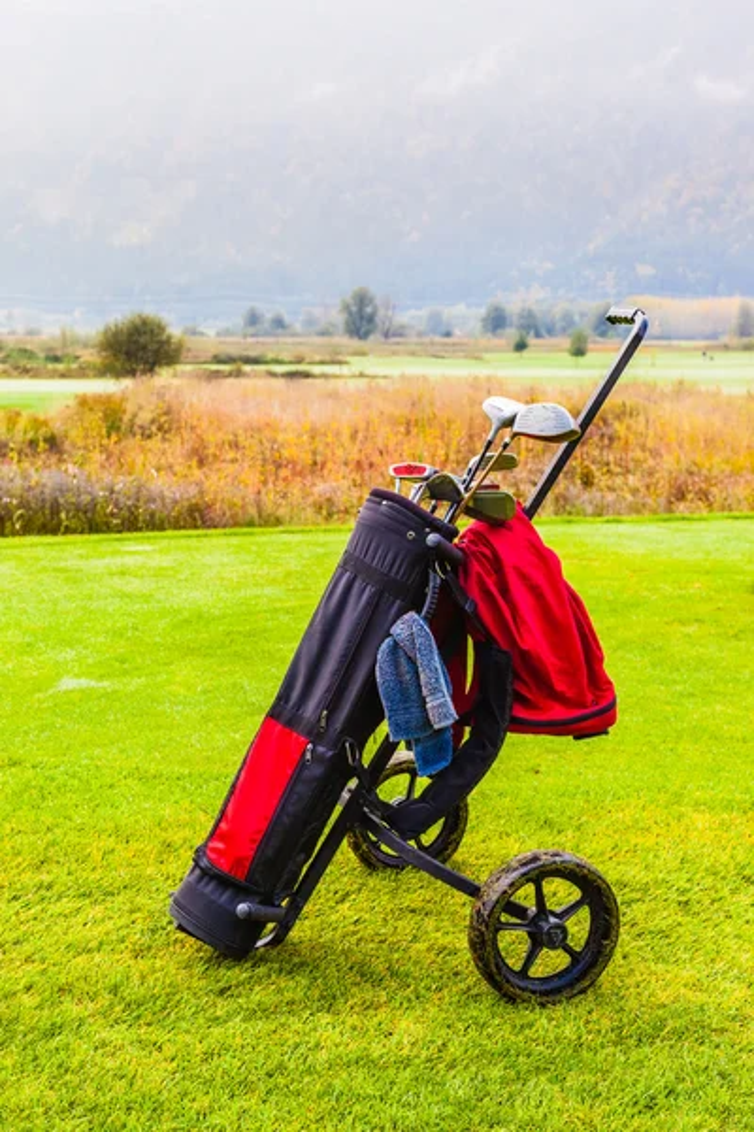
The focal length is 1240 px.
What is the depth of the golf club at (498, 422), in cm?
285.7
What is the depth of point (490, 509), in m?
2.744
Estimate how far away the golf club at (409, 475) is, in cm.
279.7
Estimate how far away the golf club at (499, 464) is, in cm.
282.8
